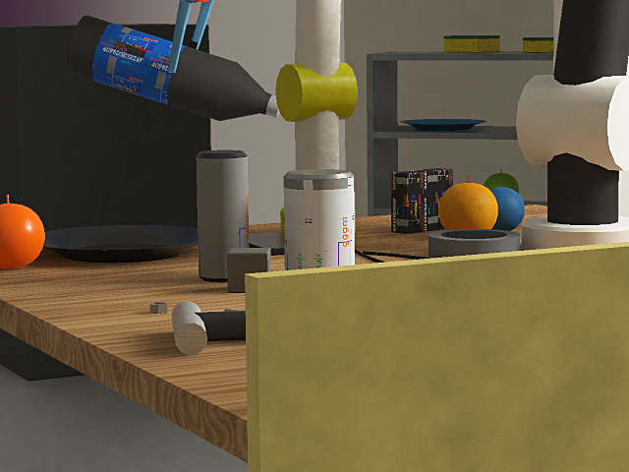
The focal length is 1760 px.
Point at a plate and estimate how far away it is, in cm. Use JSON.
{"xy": [121, 241], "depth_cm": 210.8}
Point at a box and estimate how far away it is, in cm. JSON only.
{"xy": [418, 199], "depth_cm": 220.1}
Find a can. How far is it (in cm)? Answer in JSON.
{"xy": [220, 209], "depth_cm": 181.0}
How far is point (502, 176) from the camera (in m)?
3.852
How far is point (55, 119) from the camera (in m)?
4.537
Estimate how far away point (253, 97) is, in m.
2.493
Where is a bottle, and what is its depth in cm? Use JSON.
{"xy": [151, 78], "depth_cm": 249.4}
